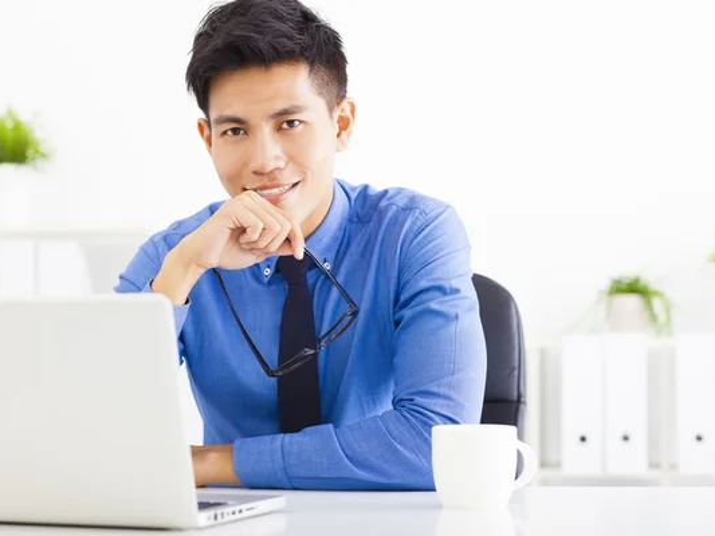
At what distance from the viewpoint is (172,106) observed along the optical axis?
3645 millimetres

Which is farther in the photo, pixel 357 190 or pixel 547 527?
pixel 357 190

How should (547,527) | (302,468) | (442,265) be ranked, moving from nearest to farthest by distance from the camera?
1. (547,527)
2. (302,468)
3. (442,265)

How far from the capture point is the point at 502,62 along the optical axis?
140 inches

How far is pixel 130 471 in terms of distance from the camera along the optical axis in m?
0.90

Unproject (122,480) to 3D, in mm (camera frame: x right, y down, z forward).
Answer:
(-199, 180, 905)

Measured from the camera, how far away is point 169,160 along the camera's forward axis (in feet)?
11.9

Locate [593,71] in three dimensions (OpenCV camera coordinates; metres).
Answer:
(0.78, -0.65, 3.51)

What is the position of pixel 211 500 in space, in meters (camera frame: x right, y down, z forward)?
(-0.15, 0.23, 1.06)

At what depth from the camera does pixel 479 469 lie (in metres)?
1.07

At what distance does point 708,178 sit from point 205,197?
167 centimetres

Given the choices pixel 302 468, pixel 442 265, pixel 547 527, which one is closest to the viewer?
pixel 547 527

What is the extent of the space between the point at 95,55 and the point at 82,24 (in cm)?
12

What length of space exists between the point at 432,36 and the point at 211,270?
2001mm

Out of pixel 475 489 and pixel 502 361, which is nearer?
pixel 475 489

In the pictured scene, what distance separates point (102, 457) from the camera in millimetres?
900

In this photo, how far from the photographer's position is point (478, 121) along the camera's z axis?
3549 mm

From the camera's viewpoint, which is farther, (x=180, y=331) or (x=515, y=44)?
(x=515, y=44)

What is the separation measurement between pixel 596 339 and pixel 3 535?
7.69 feet

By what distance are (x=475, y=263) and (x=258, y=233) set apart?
206cm

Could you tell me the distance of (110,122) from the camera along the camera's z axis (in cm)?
366

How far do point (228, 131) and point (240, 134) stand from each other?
20mm

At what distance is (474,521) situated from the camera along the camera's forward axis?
1.00m
